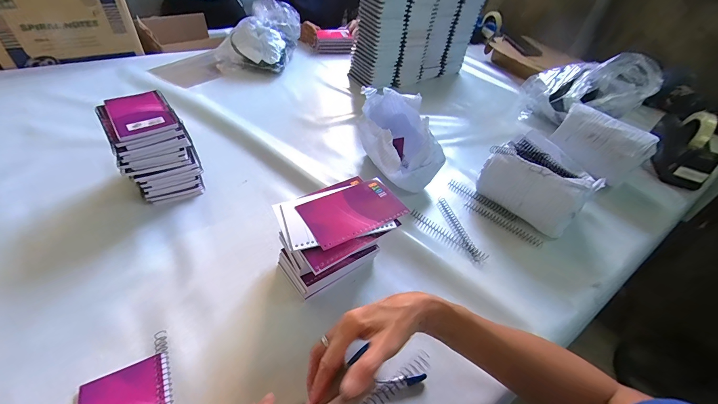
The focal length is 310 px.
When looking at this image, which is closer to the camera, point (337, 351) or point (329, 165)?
point (337, 351)

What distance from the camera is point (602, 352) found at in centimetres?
119.3

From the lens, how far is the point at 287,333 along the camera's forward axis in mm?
423

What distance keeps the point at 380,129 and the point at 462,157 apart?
27.3 centimetres

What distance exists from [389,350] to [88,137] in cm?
76.0

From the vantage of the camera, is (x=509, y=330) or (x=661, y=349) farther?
(x=661, y=349)

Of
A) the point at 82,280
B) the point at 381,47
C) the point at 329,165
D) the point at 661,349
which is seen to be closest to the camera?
the point at 82,280

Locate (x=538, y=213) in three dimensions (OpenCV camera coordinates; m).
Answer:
(0.324, 0.021, 0.561)

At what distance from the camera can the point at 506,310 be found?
45.9 cm

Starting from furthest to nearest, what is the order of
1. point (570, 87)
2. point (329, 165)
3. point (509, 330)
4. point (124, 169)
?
point (570, 87) > point (329, 165) > point (124, 169) > point (509, 330)

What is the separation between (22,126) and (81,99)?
0.468ft

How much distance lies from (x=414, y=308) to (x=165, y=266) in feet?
1.238

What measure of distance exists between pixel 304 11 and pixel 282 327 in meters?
1.510

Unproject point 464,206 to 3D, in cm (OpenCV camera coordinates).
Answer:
(21.2, 0.9, 62.6)

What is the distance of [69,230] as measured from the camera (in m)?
0.497

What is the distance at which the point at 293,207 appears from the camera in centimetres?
39.6

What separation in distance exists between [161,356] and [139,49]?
1.053m

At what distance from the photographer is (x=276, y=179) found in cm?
62.2

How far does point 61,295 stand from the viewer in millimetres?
424

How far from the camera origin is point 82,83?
0.840 meters

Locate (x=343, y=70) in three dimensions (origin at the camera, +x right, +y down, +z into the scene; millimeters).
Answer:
(-53, -461, 1096)

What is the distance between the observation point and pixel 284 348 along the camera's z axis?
1.352 ft

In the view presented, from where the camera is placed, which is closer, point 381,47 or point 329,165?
point 329,165
